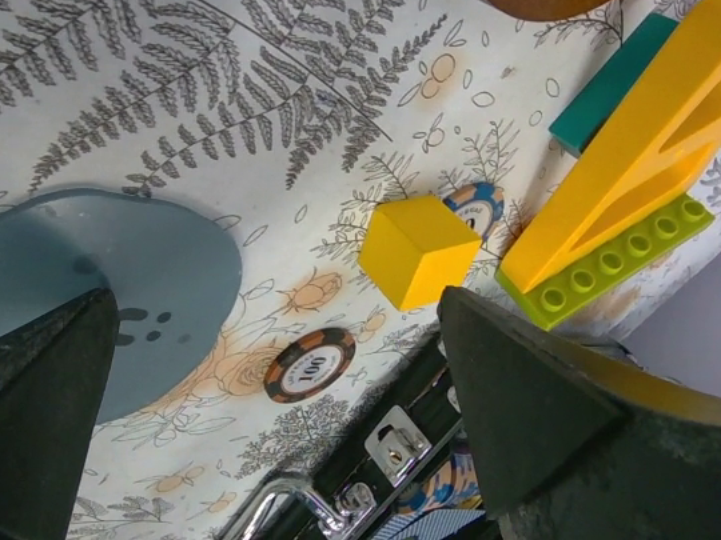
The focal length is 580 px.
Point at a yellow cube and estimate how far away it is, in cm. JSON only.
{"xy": [422, 243], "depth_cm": 17.3}
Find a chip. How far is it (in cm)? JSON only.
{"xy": [315, 356], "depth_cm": 22.1}
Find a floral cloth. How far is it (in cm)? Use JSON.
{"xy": [226, 56], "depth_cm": 12.7}
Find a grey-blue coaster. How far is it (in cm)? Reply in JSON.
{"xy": [84, 239], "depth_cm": 13.8}
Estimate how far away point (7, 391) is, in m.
0.09
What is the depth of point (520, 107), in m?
0.19
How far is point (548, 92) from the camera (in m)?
0.19
